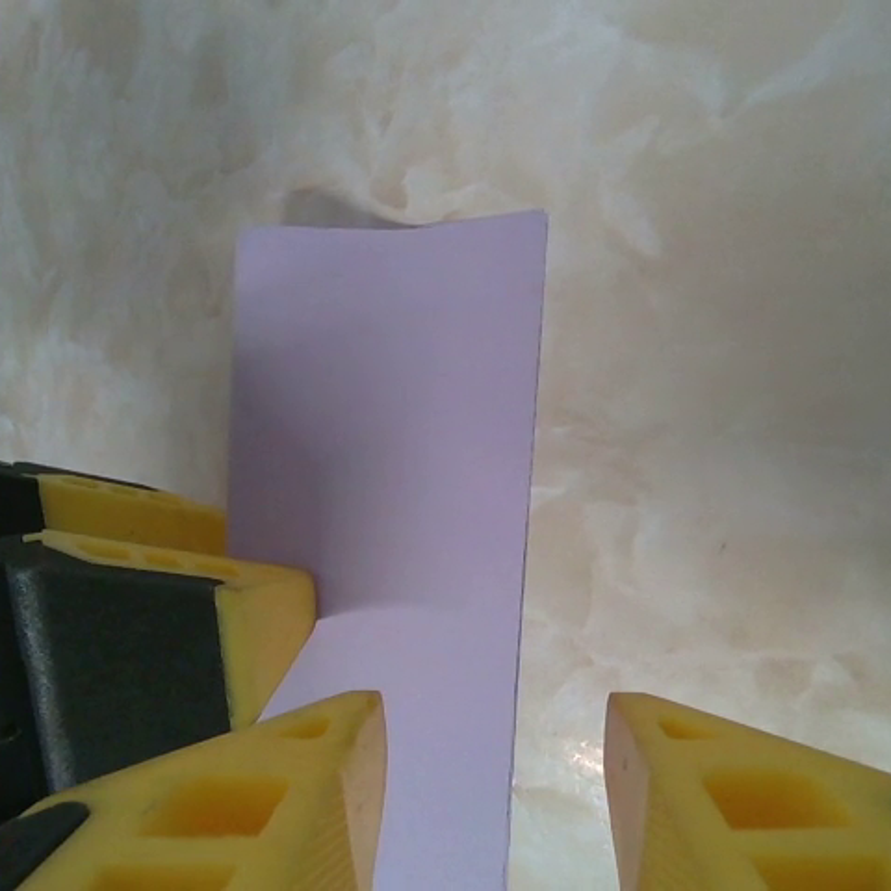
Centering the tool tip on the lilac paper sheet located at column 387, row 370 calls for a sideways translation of 26mm to the left.
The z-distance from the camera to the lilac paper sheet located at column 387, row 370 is 181mm.
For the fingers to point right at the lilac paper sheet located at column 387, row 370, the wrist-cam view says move up.
